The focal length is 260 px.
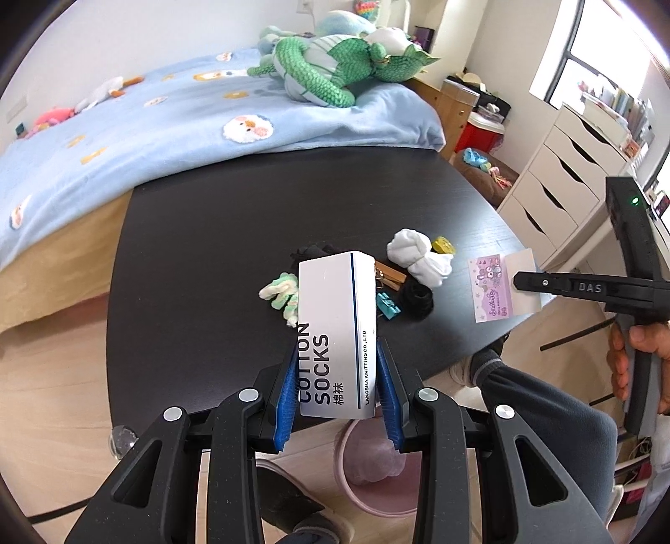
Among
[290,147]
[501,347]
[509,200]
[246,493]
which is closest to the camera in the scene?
[246,493]

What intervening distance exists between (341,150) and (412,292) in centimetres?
30.4

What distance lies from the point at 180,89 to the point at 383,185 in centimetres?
78.8

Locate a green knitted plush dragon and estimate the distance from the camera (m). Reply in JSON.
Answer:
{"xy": [335, 71], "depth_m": 0.388}

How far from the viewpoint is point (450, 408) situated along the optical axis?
6.9cm

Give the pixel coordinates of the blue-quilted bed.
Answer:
[126,147]

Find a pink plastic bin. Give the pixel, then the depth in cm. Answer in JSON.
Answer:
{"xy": [377, 473], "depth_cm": 43.0}

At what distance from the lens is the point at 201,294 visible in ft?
0.741

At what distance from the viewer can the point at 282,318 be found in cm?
22.7

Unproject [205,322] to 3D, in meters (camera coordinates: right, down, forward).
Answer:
(-0.121, 0.036, 0.212)

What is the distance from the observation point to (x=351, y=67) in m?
0.390

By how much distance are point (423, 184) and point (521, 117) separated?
152.7cm

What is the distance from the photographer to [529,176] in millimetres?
782

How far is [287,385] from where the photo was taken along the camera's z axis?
86mm

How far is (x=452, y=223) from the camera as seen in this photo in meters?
0.343

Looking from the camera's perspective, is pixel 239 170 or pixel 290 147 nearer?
pixel 239 170

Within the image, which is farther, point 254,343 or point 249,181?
point 249,181

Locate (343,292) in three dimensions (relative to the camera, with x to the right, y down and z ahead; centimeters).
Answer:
(0.2, 0.3, 10.2)

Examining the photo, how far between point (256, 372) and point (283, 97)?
589mm

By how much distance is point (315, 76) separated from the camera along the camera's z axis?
358 mm
